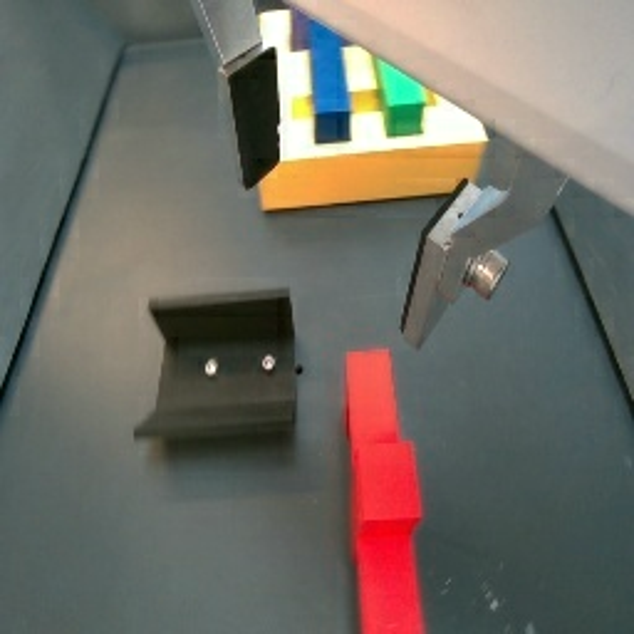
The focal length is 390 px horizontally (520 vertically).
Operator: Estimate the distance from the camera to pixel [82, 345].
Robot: 367 millimetres or so.
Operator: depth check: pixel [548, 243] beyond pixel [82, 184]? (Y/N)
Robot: N
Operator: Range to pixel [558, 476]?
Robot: Its depth is about 294 millimetres.
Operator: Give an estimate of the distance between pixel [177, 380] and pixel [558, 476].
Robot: About 315 millimetres.
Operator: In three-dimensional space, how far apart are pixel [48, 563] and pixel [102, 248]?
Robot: They're about 237 millimetres apart.
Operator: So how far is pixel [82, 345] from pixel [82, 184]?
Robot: My estimate is 181 millimetres.
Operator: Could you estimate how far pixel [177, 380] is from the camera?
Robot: It's roughly 339 millimetres from the lens.
